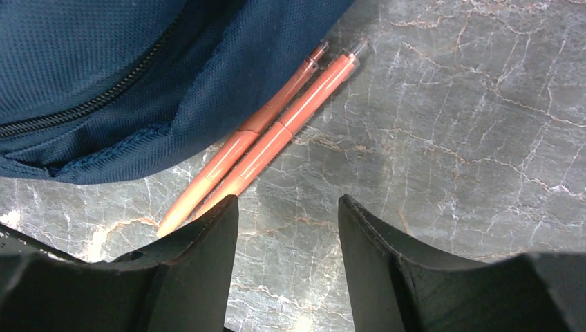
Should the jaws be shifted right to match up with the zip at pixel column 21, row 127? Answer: Nope
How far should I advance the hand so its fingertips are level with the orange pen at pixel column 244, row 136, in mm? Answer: ~36 mm
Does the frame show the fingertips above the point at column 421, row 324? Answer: Yep
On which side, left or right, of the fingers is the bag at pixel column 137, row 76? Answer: Left
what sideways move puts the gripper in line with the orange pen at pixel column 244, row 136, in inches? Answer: Left: 1.0 in
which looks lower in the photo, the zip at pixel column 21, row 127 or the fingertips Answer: The fingertips
